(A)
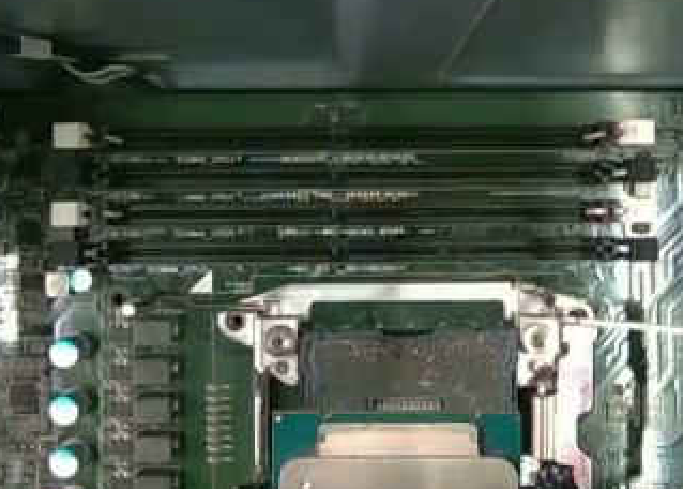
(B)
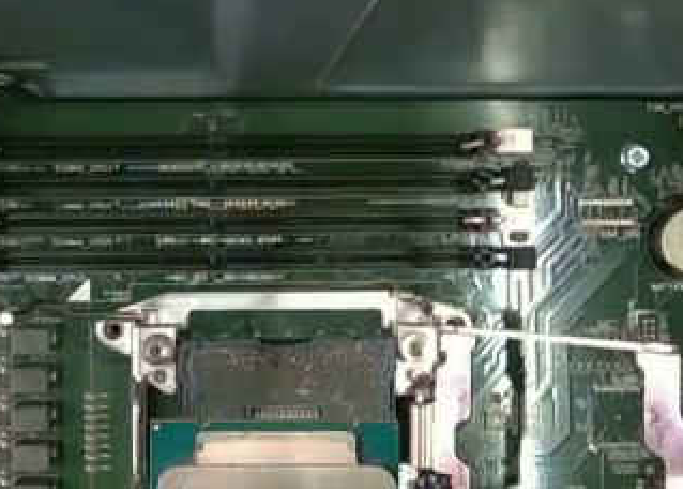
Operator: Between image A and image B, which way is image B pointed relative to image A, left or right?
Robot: right
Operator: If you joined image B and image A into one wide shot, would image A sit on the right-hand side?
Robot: no
